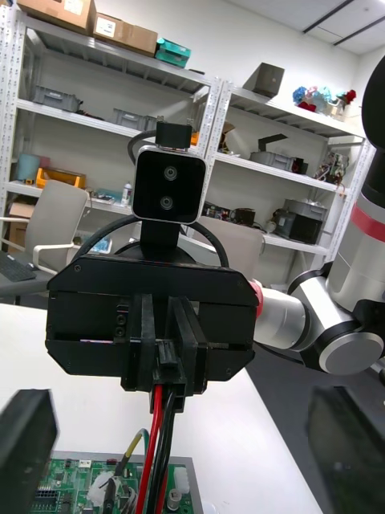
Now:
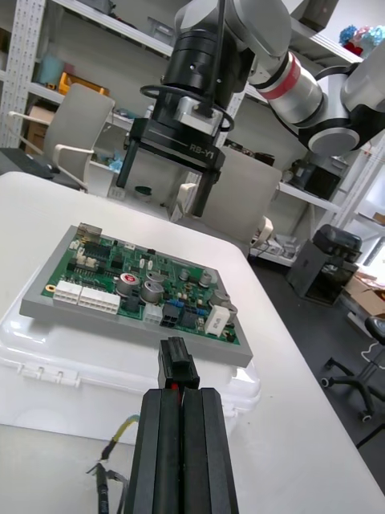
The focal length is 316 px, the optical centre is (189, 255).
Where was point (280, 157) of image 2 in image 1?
[260, 209]
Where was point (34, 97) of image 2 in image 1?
[13, 194]
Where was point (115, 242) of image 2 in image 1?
[68, 462]
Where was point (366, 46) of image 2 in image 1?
[318, 102]
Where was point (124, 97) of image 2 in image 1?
[101, 179]
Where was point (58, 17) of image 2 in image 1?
[30, 119]
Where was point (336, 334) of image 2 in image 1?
[352, 385]
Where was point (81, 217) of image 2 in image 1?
hidden
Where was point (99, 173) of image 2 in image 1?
hidden
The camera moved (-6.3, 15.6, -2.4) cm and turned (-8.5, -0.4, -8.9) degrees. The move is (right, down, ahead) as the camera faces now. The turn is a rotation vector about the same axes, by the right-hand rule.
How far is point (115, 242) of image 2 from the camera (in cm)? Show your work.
Same point in image 1: (68, 462)
Lens distortion: small
Without the rotation = (68, 462) rotated by (8.5, 0.4, 8.9) degrees = (55, 382)
Disparity in y = 382 - 242 = 140 px
Pixels from centre = 382 - 255 = 127 px
Depth = (focal length × move down - pixels from centre × move ahead) / disparity = (316 × 15.6 - 127 × (-2.4)) / 140 = (4929.6 - (-304.8)) / 140 = 5234.4 / 140 = 37.4 cm
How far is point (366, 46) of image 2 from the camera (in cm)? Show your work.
Same point in image 1: (318, 102)
Lens distortion: too large to triangulate
Estimated depth ≈ 228.7 cm
